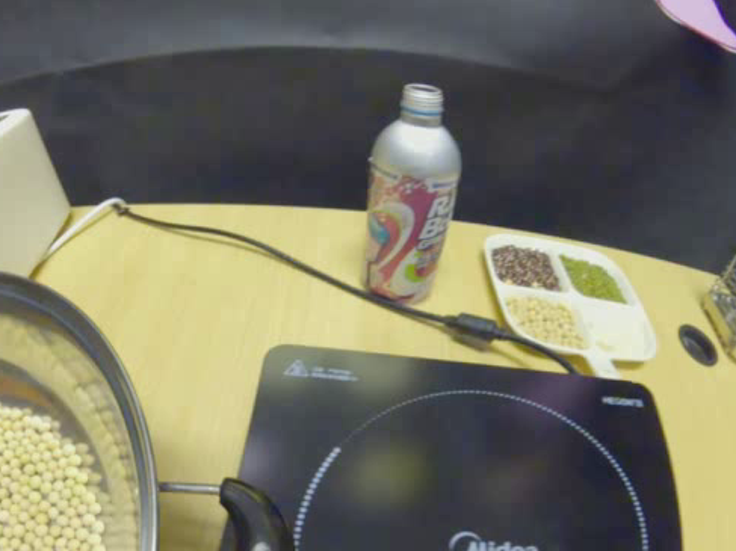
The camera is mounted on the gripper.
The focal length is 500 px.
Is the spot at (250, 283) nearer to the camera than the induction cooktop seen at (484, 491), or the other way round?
induction cooktop seen at (484, 491)
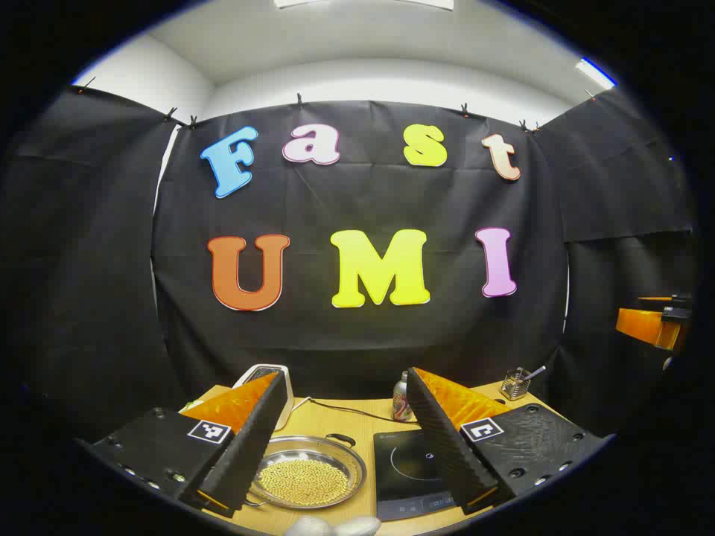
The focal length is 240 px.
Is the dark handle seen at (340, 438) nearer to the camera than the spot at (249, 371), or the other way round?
dark handle seen at (340, 438)
